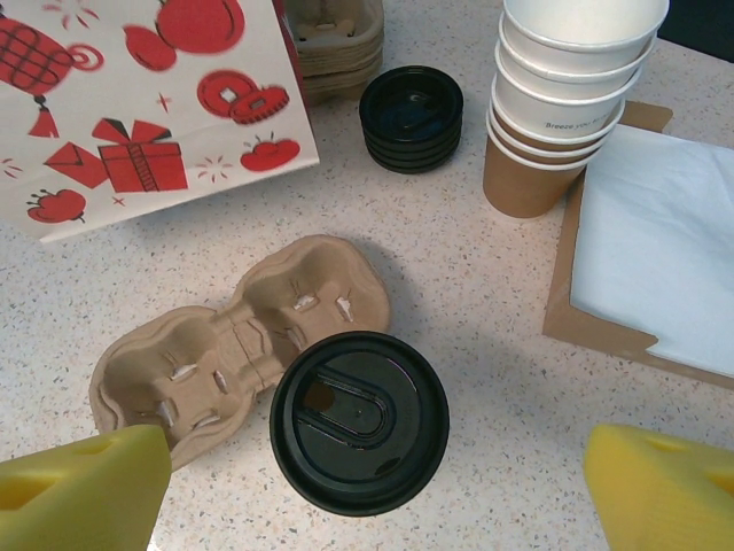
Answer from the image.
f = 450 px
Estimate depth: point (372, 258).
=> The range from the camera to point (372, 258) is 0.386 metres.
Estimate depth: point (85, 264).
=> The range from the camera to point (85, 264) is 0.396 metres.
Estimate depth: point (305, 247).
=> The range from the camera to point (305, 247) is 0.342 metres.
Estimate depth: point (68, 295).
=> The range from the camera to point (68, 295) is 0.383 metres.
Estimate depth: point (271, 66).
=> The range from the camera to point (271, 66) is 0.246 metres.
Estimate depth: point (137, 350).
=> The range from the camera to point (137, 350) is 0.317 metres.
